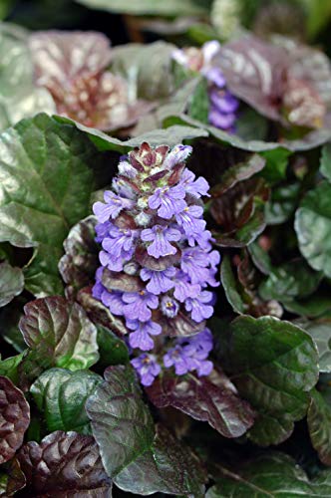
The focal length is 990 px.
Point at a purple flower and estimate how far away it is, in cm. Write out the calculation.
Location: (111, 206)
Edges: (95, 213), (130, 199)
Size in pixels = sqrt((130 - 95)^2 + (213 - 199)^2) = 38 px
Actual size: about 1.4 cm
Depth = focal length * actual size / size in pixels = 990 * 1.4 / 38 = 36.5 cm
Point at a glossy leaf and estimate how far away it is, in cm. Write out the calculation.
Location: (271, 373)
Edges: (259, 318), (285, 438)
Size in pixels = sqrt((285 - 259)^2 + (438 - 318)^2) = 123 px
Actual size: about 5.0 cm
Depth = focal length * actual size / size in pixels = 990 * 5.0 / 123 = 40.2 cm
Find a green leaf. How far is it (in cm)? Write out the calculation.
Location: (136, 141)
Edges: (54, 118), (205, 135)
Size in pixels = sqrt((205 - 54)^2 + (135 - 118)^2) = 152 px
Actual size: about 5.9 cm
Depth = focal length * actual size / size in pixels = 990 * 5.9 / 152 = 38.4 cm
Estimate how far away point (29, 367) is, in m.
0.381
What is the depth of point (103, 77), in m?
0.505
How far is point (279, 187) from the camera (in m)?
0.472
